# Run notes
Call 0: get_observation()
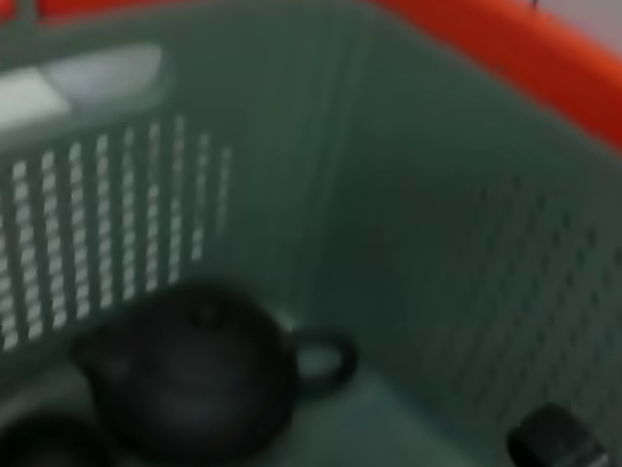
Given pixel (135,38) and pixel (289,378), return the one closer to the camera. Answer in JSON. {"estimate": "pixel (135,38)"}
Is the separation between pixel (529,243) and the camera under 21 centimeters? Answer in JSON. {"estimate": false}
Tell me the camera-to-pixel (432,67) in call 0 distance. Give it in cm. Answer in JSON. {"estimate_cm": 32}
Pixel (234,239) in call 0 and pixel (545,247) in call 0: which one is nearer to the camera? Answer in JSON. {"estimate": "pixel (545,247) in call 0"}
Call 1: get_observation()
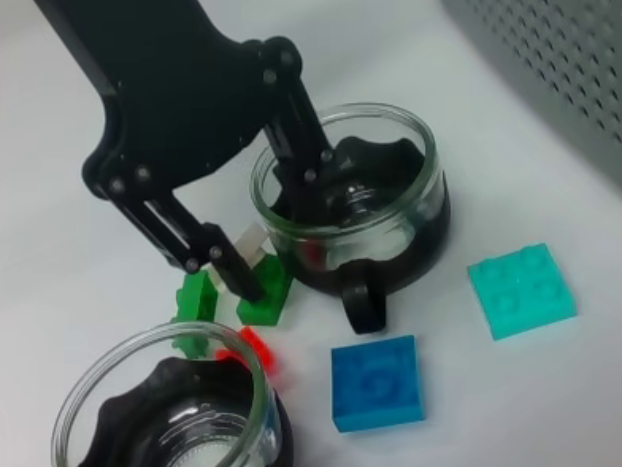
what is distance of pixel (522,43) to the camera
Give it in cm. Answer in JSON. {"estimate_cm": 41}
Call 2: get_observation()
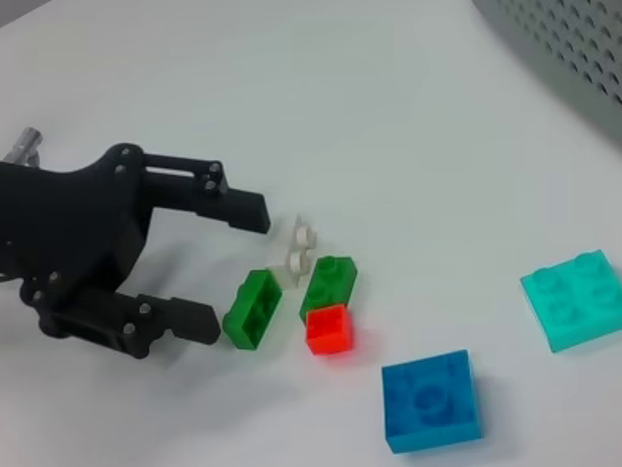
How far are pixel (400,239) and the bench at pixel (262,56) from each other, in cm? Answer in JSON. {"estimate_cm": 20}
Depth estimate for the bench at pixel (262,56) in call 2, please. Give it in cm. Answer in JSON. {"estimate_cm": 58}
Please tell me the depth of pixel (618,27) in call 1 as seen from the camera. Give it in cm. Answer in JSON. {"estimate_cm": 32}
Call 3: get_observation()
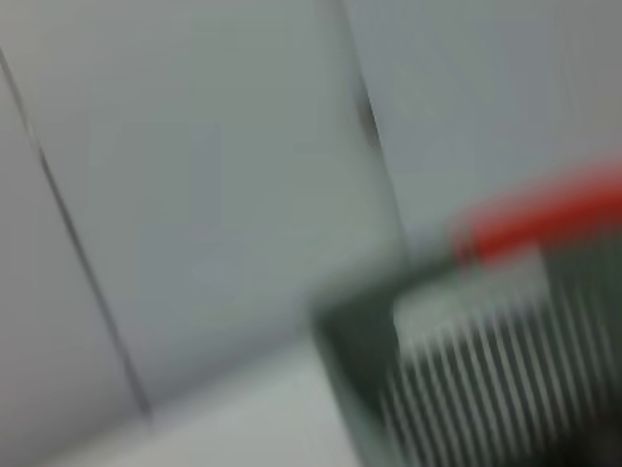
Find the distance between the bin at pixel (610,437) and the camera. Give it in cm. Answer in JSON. {"estimate_cm": 62}
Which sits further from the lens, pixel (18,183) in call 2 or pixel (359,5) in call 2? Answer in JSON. {"estimate": "pixel (359,5) in call 2"}
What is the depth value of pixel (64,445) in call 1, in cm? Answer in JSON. {"estimate_cm": 33}
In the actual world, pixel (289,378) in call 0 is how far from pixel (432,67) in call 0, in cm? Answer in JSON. {"estimate_cm": 14}
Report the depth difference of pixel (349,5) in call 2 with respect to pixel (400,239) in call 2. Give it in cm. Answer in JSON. {"estimate_cm": 16}
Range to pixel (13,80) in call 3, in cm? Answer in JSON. {"estimate_cm": 82}
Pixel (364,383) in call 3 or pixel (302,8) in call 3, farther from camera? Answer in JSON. {"estimate": "pixel (302,8) in call 3"}
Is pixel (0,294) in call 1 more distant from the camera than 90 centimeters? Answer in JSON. {"estimate": false}
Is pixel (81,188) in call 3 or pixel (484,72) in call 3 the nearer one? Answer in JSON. {"estimate": "pixel (484,72) in call 3"}
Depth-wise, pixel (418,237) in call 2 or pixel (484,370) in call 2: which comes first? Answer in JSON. {"estimate": "pixel (484,370) in call 2"}
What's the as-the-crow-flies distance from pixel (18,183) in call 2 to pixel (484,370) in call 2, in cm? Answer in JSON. {"estimate_cm": 20}
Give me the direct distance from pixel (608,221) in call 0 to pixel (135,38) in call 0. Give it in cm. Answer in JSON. {"estimate_cm": 16}
